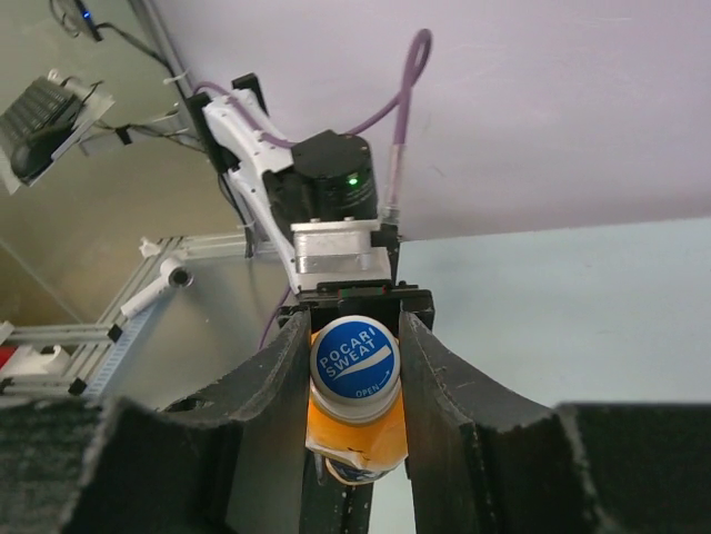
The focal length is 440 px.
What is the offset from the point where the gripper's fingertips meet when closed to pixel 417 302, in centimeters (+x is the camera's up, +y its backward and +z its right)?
(-0.4, -13.5, 3.8)

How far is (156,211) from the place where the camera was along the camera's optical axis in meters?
1.11

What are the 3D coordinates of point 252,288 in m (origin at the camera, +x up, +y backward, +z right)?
(-0.038, -0.871, -0.216)

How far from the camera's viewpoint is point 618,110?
704 mm

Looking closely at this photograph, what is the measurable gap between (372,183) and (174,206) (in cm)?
87.6

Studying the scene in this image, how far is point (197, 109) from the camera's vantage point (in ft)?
1.75

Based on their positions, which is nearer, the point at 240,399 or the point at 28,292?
the point at 240,399

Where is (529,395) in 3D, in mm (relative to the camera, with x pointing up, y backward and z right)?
(-169, -581, 227)

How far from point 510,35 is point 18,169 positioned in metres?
0.73

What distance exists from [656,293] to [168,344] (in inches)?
32.55

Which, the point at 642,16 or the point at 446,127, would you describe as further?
the point at 446,127

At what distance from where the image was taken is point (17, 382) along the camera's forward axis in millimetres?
802

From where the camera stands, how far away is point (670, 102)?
0.69m

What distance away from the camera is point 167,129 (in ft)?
2.65

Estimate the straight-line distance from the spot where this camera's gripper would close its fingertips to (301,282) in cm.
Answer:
14.6

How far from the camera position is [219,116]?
20.11 inches

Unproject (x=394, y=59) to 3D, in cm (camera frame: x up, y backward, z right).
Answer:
(34.1, -70.2, 5.6)

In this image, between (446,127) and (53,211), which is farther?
(53,211)

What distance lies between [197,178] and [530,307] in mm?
730

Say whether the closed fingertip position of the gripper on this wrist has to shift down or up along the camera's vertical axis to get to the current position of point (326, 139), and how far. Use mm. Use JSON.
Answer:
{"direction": "up", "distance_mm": 117}

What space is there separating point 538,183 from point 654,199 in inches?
8.54

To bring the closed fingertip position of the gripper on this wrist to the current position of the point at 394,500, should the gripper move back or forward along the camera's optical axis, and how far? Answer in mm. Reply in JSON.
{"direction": "back", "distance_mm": 107}

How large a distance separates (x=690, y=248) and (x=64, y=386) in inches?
42.87

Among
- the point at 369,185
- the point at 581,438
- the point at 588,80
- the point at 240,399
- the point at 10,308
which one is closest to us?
the point at 581,438

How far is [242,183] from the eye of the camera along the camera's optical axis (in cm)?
59.2

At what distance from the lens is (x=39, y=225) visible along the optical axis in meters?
1.30

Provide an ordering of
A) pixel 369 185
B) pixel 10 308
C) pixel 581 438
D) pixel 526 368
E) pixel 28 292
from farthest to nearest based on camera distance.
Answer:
pixel 10 308 → pixel 28 292 → pixel 526 368 → pixel 369 185 → pixel 581 438
